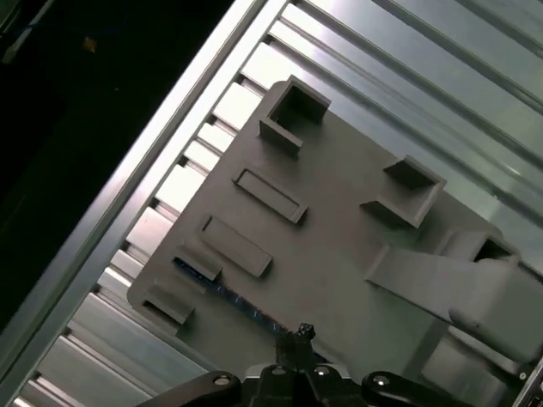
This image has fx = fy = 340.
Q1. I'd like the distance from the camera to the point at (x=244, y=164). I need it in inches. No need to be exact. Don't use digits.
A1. Ten inches.

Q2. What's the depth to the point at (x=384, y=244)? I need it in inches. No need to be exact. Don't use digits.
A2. Ten inches.

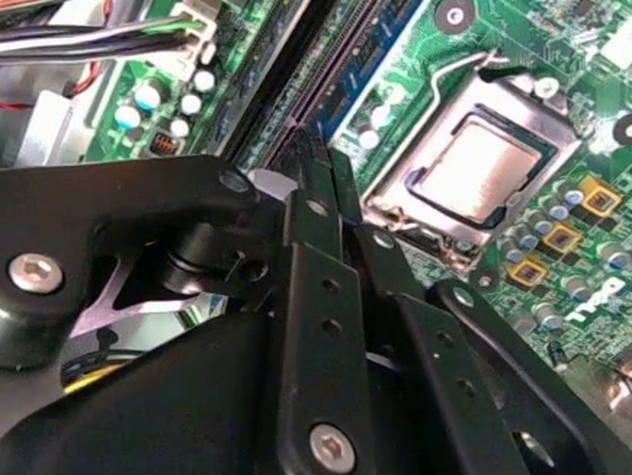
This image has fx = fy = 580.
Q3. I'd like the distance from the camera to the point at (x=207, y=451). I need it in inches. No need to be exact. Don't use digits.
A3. Three inches.

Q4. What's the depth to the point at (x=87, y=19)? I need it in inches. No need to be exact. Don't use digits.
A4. Seven inches.

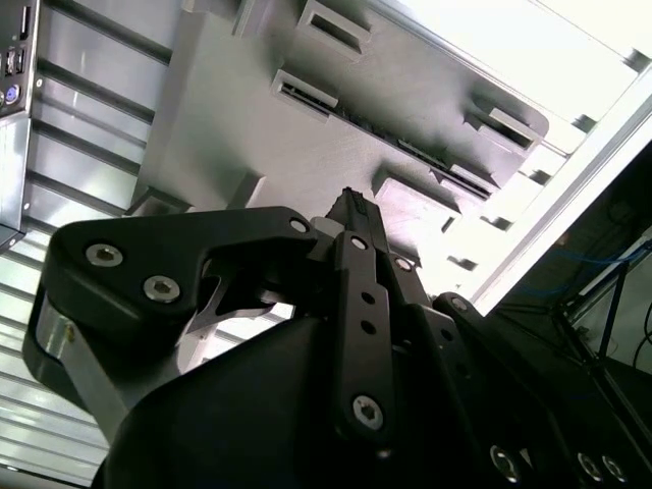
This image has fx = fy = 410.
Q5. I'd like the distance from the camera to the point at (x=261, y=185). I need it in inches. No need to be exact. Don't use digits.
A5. Eleven inches.

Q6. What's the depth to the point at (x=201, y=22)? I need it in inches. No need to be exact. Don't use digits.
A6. Nine inches.

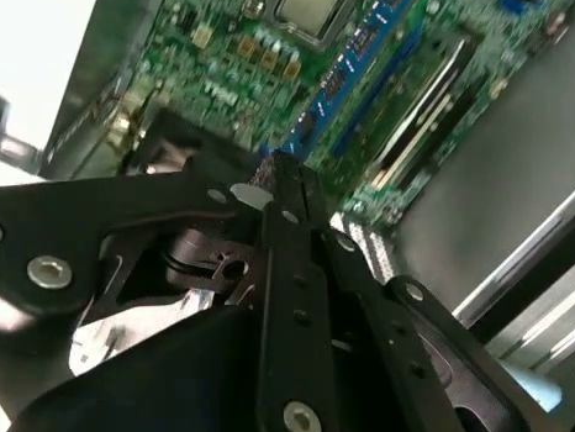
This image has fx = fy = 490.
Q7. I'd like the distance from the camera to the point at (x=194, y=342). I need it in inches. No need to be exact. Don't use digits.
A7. Three inches.

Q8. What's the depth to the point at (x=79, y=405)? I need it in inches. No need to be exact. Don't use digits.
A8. Two inches.

